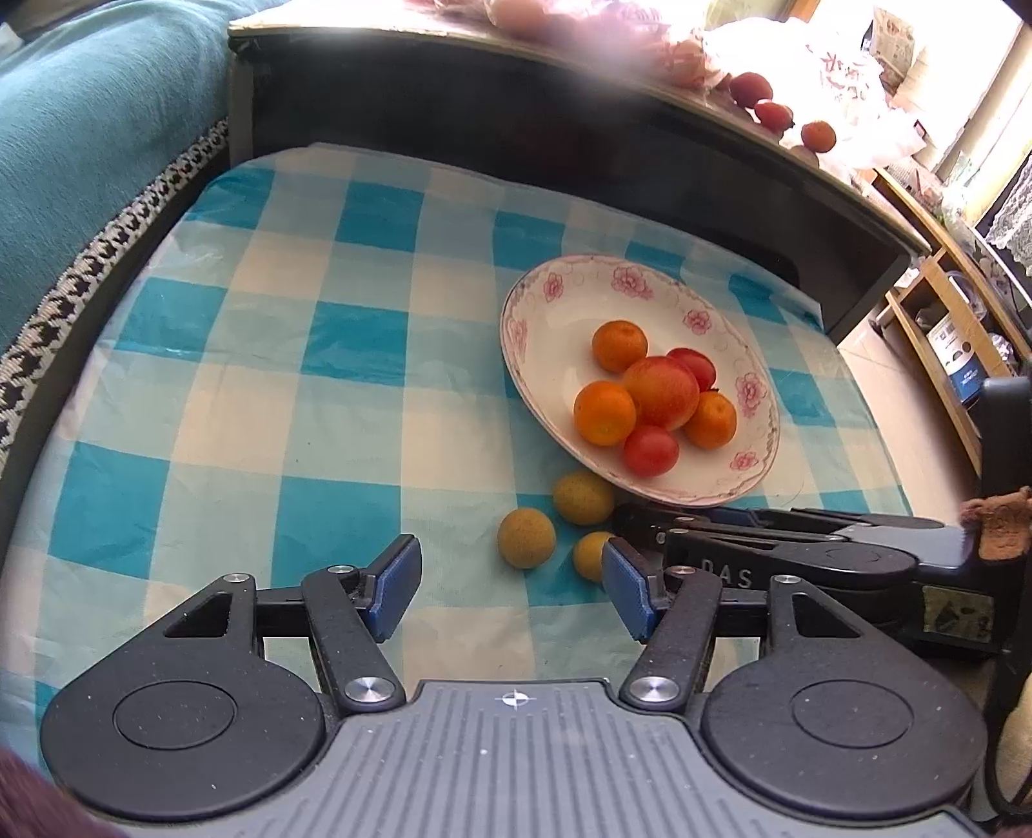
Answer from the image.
far object the plate vs the red cherry tomato seen at x=650, y=449:
the plate
estimated width of the red cherry tomato seen at x=650, y=449:
0.028 metres
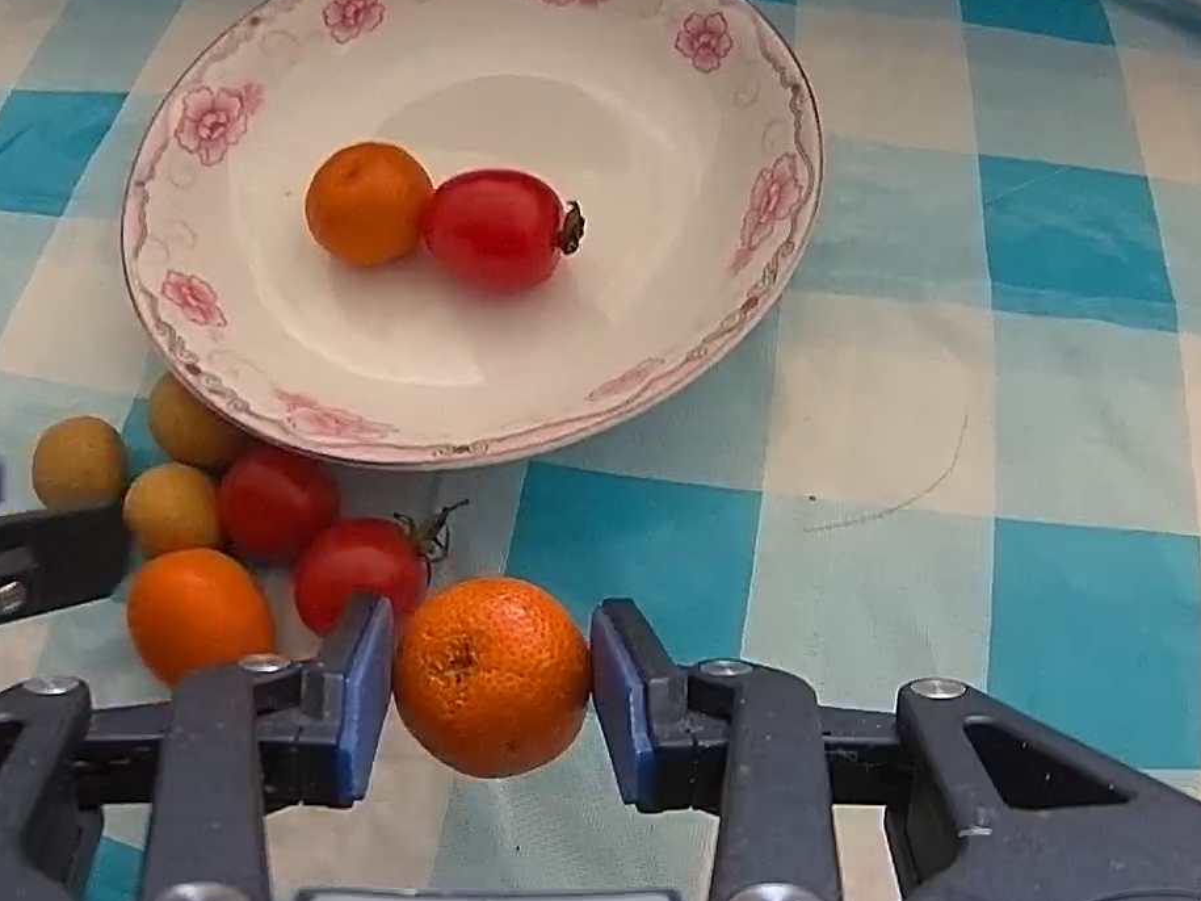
far object the red tomato seen at x=495, y=230 vs the floral-rimmed white plate:
the floral-rimmed white plate
estimated width of the red tomato seen at x=495, y=230:
0.036 metres
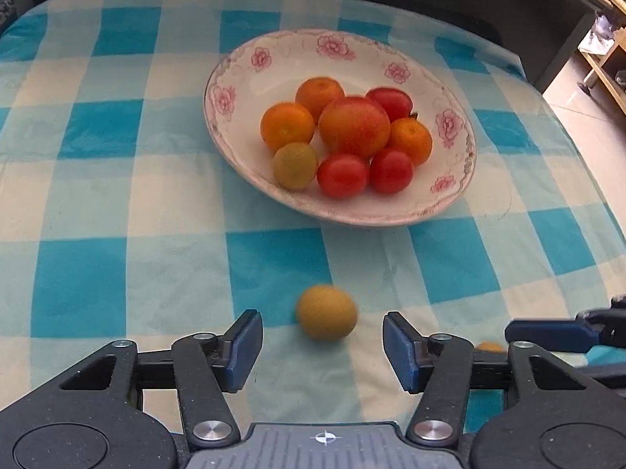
far object the large red-orange fruit seen at x=355, y=126 vs the flowered plate:
the flowered plate
estimated width of the large red-orange fruit seen at x=355, y=126:
0.044 metres
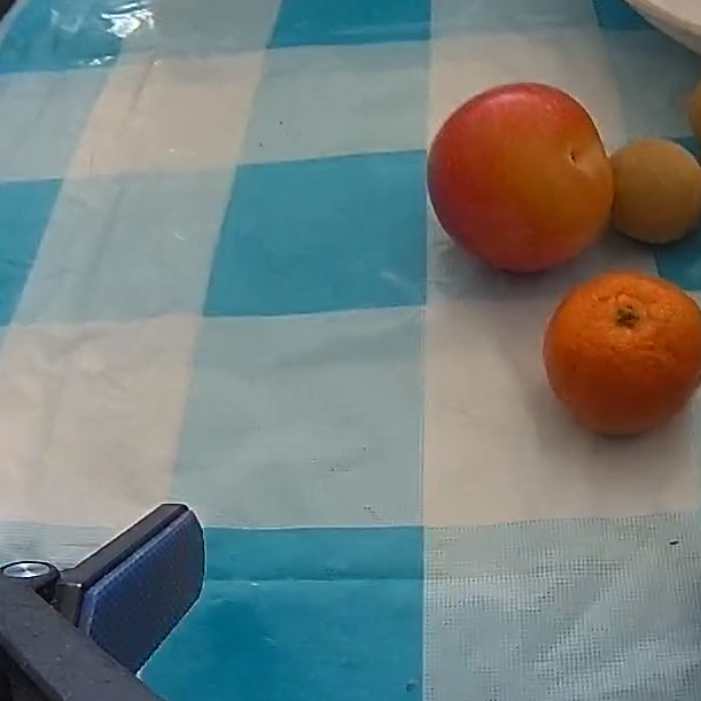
estimated width of the mandarin seen at x=625, y=350:
0.034 metres
